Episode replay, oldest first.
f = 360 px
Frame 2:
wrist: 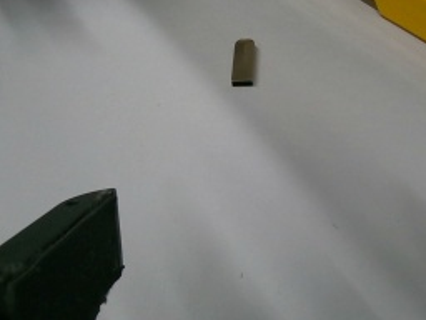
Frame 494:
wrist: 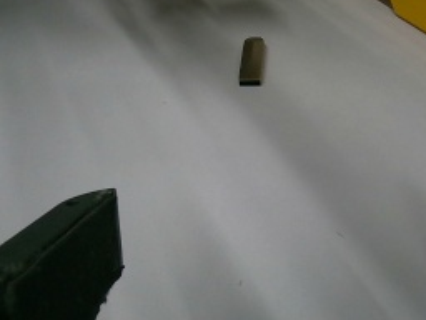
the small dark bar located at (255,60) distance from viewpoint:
20.6 cm
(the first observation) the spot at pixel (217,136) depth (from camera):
18.7 cm
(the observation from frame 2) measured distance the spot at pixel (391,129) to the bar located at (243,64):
9.1 cm
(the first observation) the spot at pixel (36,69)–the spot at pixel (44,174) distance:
8.8 cm
